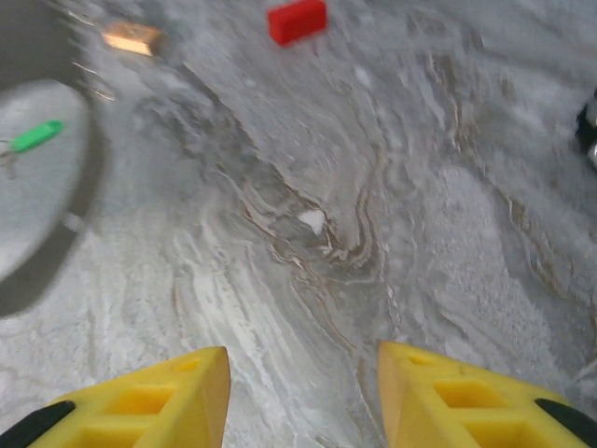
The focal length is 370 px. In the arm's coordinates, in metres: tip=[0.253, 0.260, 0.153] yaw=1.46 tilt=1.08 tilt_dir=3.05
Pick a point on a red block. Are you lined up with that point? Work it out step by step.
Red block: at (299, 19)
Spot straight below the gripper: (313, 431)
Error right in the image ≈ 0.001 m
Error up in the image ≈ 0.379 m
Image right, in the arm's axes = (cos(yaw), sin(yaw)) = (cos(1.46), sin(1.46)) = (0.111, 0.994)
Image up, in the arm's axes = (-sin(yaw), cos(yaw)) = (-0.994, 0.111)
Move = error right * image right + error up * image up = 0.001 * (0.111, 0.994) + 0.379 * (-0.994, 0.111) = (-0.377, 0.043) m
Goal = tip + move = (0.253, 0.260) + (-0.377, 0.043) = (-0.124, 0.303) m
Distance to move = sqrt((-0.377)^2 + 0.043^2) = 0.379 m
Lined up (within 0.02 m)? 0.379 >= 0.02, so no
